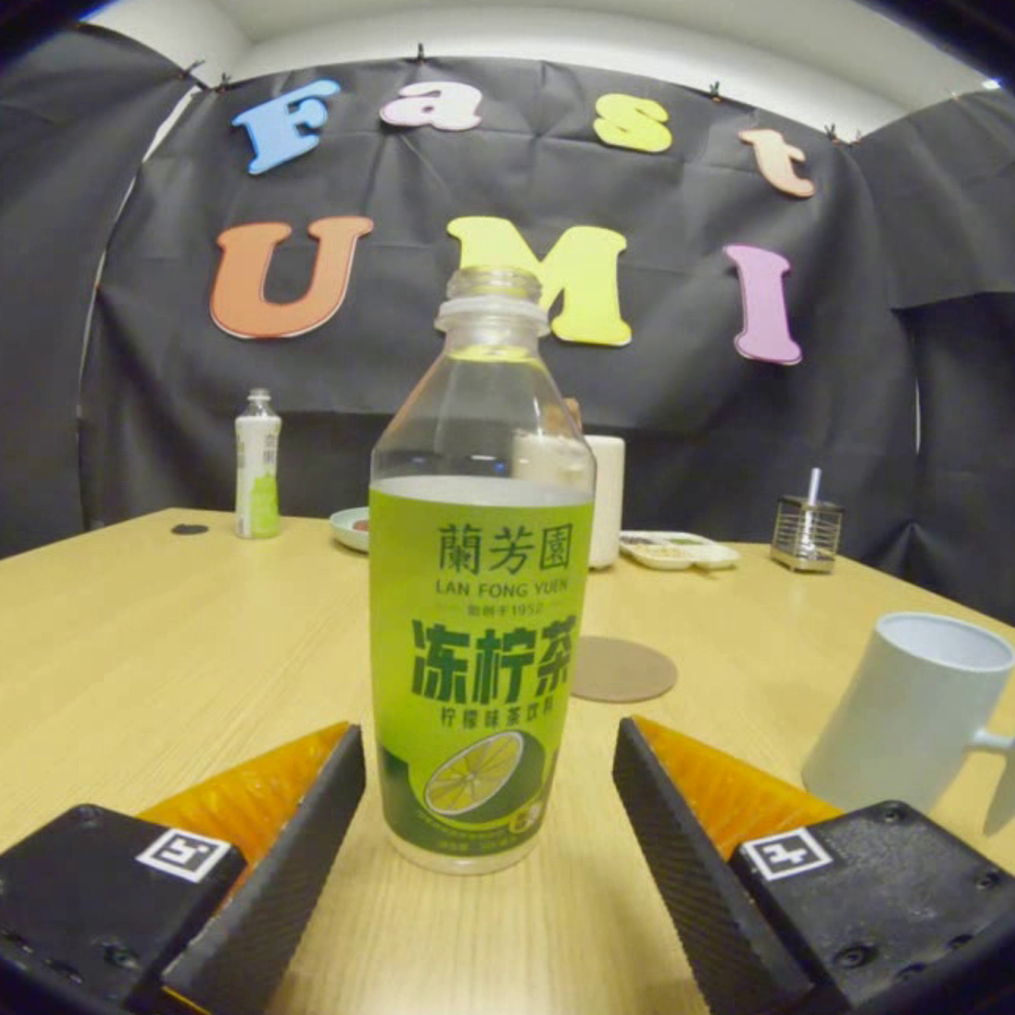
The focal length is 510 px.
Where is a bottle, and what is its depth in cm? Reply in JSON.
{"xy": [478, 461], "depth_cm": 11.3}
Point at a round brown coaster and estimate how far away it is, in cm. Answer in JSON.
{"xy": [626, 673], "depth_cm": 30.8}
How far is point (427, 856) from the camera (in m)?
0.13
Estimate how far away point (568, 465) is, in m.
0.12
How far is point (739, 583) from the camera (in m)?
0.53
